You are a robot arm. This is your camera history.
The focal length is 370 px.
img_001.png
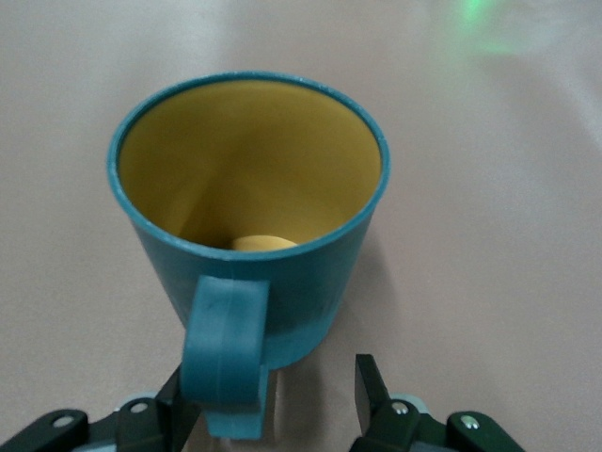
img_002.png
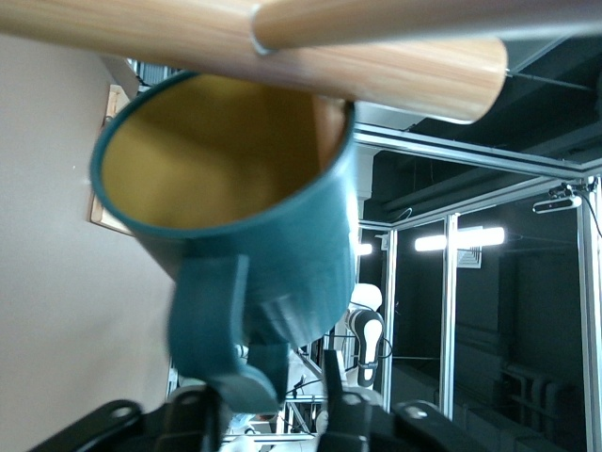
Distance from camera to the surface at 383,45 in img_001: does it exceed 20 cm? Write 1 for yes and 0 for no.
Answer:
1
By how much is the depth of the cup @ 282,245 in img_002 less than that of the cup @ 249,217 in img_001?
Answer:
10.0 cm
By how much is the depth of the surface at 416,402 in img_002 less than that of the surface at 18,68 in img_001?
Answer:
18.4 cm
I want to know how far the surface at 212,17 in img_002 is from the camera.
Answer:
~7.6 cm
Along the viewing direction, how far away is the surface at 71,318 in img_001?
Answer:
~16.6 cm
